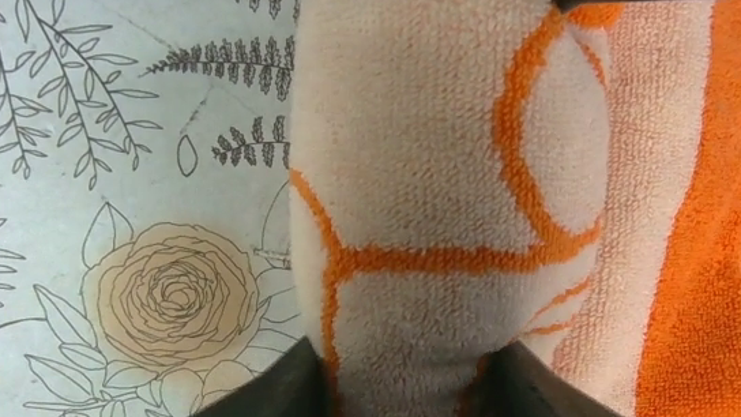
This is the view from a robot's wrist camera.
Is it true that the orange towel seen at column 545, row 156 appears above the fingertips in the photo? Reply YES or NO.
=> YES
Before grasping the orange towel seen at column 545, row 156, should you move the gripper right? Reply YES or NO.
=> YES
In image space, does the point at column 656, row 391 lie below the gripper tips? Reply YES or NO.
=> YES
